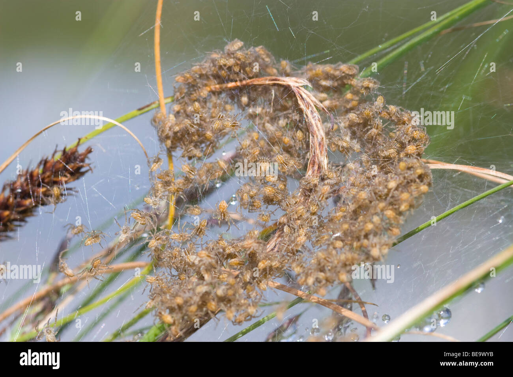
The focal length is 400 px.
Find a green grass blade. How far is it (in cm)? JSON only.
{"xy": [261, 321], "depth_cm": 7.2}
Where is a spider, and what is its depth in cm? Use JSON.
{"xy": [94, 269], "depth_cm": 8.0}
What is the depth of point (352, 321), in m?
0.074
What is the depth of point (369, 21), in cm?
8.9
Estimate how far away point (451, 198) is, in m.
0.080
